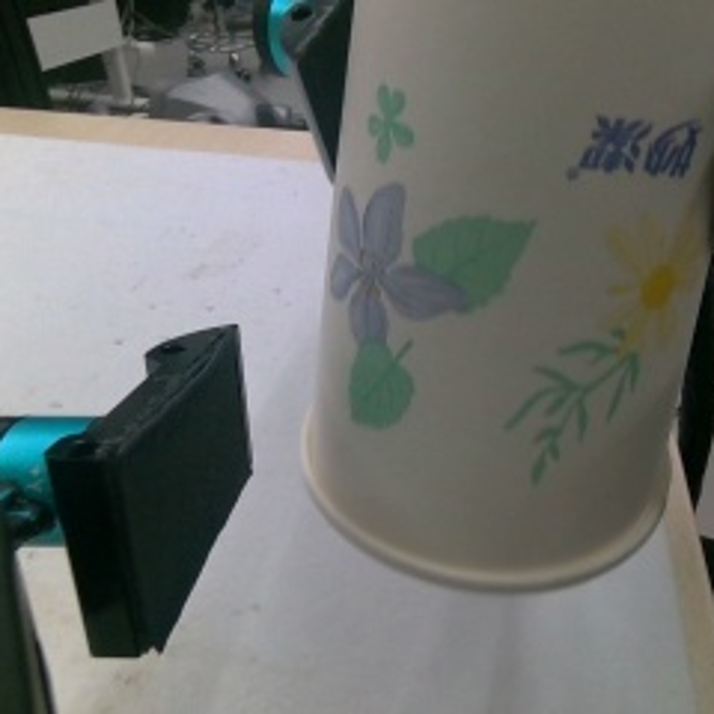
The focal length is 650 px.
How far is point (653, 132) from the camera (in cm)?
7.0
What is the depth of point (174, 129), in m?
0.532
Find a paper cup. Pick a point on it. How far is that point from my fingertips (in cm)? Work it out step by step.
Where the fingertips would meet: pixel (486, 399), depth ≈ 11.4 cm
Paper cup: pixel (531, 171), depth ≈ 7.2 cm
Ahead = object depth - fingertip depth = 7.2 - 11.4 = -4.2 cm
Right of the fingertips ≈ 0.1 cm
Down from the fingertips ≈ -2.8 cm
Distance = √(ahead² + right² + down²) = √((-4.2)² + 0.1² + (-2.8)²) = 5.0 cm
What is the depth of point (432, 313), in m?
0.081
